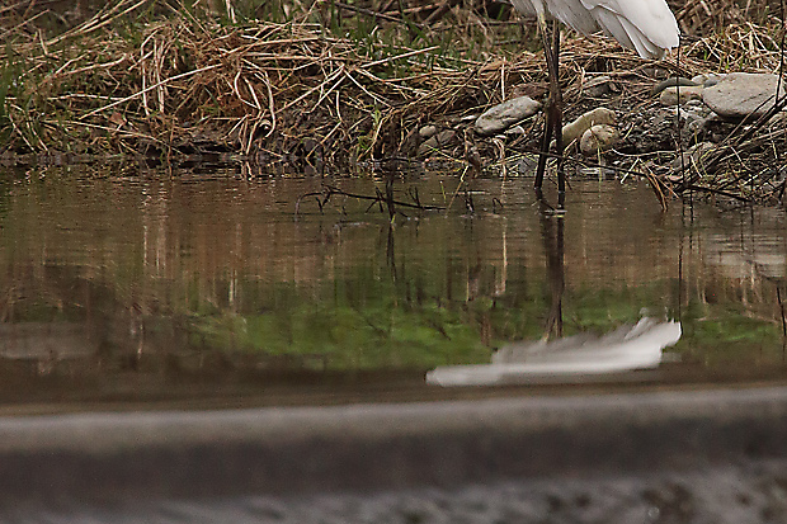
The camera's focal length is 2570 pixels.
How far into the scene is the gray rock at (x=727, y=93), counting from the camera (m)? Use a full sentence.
The range from the camera to the gray rock at (x=727, y=93) is 4.41m.
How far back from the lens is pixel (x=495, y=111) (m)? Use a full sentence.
The camera's distance to pixel (x=495, y=111) comes out to 4.64m.
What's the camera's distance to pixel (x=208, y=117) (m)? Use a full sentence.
From the lens, pixel (x=208, y=117) is about 4.62m away.
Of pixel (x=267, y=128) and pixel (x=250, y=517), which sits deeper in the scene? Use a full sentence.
Depth comparison of pixel (x=267, y=128) and pixel (x=250, y=517): the farther is pixel (x=267, y=128).
